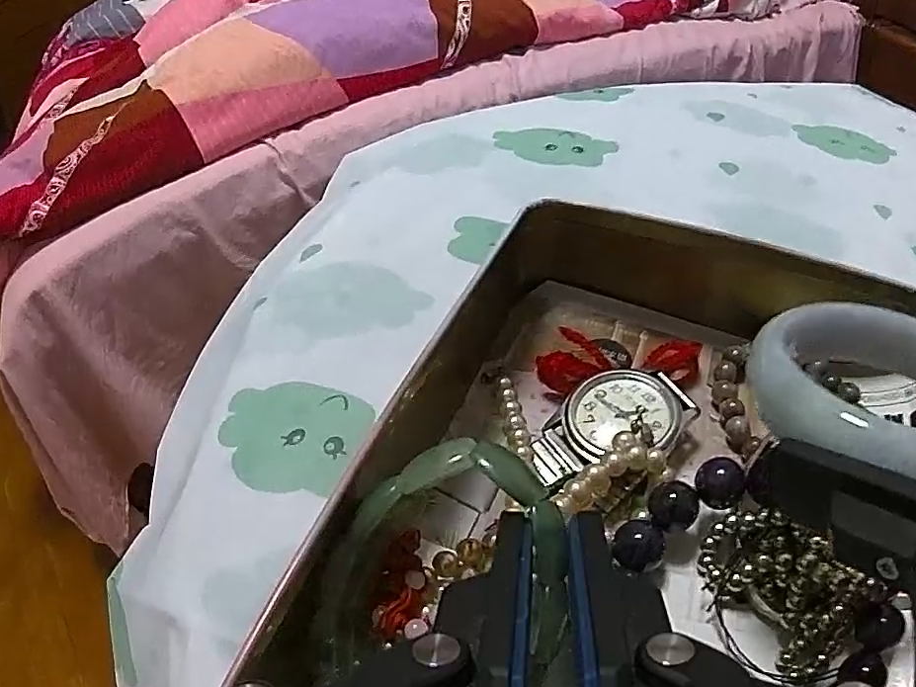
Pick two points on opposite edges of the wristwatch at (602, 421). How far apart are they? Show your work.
Physical size ≈ 4.9 cm
Endpoints: (532, 445), (686, 394)
Size in pixels = √((686 − 532)² + (445 − 394)²) = 162 px
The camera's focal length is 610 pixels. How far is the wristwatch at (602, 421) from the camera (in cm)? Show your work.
Depth = focal length × physical size / size in pixels = 610 × 4.9 / 162 = 18.5 cm
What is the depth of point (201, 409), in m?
0.205
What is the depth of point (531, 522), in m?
0.116
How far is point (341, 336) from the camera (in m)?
0.213
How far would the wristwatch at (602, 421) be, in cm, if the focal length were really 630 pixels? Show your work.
Depth = focal length × physical size / size in pixels = 630 × 4.9 / 162 = 19.1 cm
